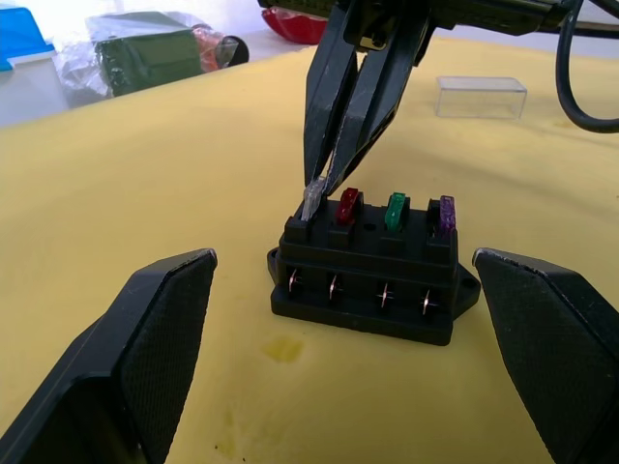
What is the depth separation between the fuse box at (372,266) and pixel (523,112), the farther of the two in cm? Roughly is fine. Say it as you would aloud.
Eighteen centimetres
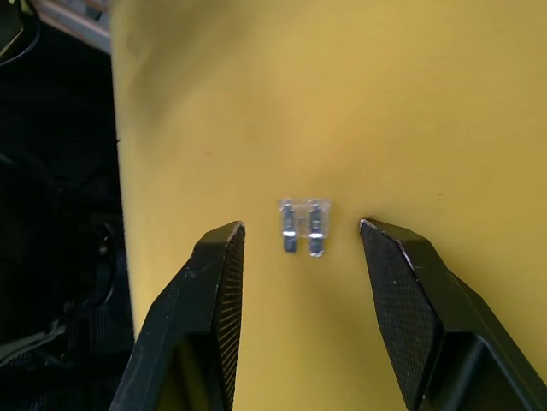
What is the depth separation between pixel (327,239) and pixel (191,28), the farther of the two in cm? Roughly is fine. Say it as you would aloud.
Seven centimetres
